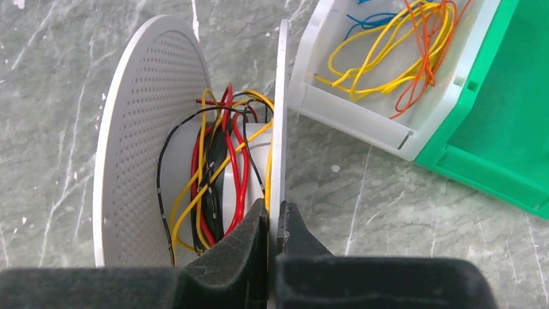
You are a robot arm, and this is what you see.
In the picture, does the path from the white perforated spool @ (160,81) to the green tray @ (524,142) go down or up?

down

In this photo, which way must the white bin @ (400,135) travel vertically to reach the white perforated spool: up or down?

up

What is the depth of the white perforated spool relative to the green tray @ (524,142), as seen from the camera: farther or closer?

closer

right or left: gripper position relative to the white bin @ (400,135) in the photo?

left

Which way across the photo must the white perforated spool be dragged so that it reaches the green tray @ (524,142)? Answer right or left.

right

